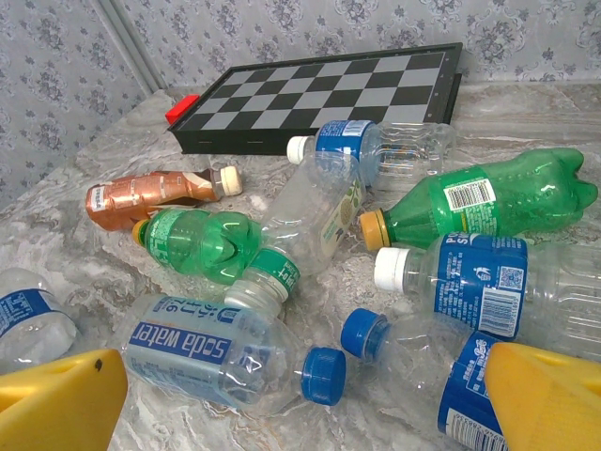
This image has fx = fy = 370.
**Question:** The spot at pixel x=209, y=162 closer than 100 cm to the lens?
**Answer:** Yep

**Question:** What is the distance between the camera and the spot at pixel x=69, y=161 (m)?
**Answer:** Approximately 0.625 m

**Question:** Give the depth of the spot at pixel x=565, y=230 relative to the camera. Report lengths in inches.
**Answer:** Approximately 10.9 in

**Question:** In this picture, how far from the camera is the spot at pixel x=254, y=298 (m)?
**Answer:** Approximately 0.259 m

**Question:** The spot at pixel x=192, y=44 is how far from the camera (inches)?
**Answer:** Approximately 26.7 in

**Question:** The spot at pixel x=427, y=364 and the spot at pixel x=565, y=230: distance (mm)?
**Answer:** Approximately 177 mm

